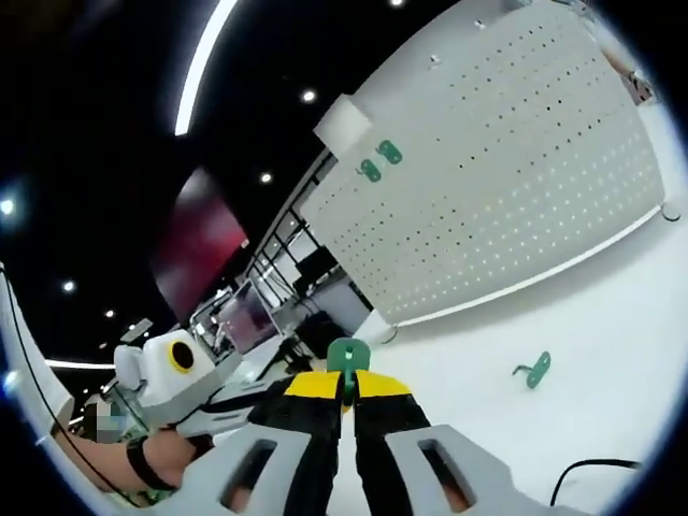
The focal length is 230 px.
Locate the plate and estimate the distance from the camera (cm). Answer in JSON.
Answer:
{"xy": [506, 203], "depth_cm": 26.9}

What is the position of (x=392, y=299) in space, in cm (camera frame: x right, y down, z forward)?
(10.2, 7.5, 50.4)

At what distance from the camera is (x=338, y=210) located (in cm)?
45.9

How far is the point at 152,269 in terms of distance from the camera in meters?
0.746

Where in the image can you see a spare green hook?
[535,370]

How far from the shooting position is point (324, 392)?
3.40 inches

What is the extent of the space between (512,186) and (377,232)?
0.860 ft

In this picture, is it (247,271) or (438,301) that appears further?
(247,271)

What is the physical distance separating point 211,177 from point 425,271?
687 mm

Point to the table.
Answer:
(603, 355)

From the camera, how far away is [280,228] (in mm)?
5353

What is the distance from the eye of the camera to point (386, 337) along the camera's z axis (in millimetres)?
534

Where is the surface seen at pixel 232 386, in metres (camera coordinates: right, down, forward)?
(-0.103, 0.108, 0.164)

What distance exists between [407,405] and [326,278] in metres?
3.015

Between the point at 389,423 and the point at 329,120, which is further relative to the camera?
the point at 329,120

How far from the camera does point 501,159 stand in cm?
24.2

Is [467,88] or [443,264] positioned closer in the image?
[467,88]

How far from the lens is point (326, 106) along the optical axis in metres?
2.711

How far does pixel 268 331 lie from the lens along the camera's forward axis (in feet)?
2.487

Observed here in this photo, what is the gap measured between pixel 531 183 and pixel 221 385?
17.56 inches
